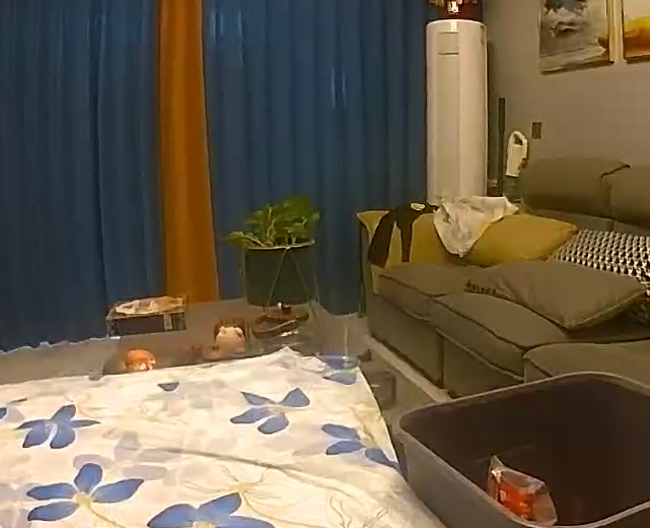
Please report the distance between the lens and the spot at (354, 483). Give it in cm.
The spot at (354, 483) sits about 48.1 cm away.
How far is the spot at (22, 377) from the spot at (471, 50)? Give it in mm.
Looks like 2905 mm.
